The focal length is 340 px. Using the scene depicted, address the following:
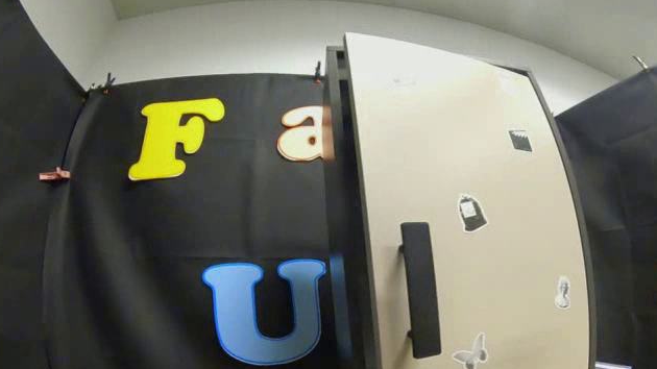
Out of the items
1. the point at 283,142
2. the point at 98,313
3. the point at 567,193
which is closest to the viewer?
the point at 567,193

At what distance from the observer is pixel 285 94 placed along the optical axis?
1.212m

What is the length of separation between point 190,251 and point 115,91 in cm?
85.0

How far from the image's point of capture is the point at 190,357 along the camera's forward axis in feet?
2.529

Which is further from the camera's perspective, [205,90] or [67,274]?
[205,90]

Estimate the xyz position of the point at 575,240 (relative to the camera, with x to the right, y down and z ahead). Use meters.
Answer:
(0.385, 0.077, 0.413)

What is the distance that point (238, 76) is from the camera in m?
1.223

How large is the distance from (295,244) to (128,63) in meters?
1.219

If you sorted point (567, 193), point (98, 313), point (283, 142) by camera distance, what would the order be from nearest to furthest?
point (567, 193), point (98, 313), point (283, 142)

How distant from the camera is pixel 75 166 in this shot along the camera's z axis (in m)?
0.941

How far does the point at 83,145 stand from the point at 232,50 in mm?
744

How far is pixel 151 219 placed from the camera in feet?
3.028

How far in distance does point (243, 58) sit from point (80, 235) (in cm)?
98.1

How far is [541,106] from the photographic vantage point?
1.748 ft

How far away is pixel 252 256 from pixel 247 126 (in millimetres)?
505

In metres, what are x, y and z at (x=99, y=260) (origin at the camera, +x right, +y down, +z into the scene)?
(-0.712, 0.216, 0.833)

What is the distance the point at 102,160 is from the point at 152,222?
350mm

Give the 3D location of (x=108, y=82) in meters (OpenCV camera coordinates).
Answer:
(-0.913, -0.545, 1.134)

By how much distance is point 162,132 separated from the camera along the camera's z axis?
1055 mm

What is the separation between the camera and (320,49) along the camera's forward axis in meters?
1.372

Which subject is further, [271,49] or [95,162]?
[271,49]

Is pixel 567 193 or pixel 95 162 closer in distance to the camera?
pixel 567 193

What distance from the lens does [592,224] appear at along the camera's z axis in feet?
3.367
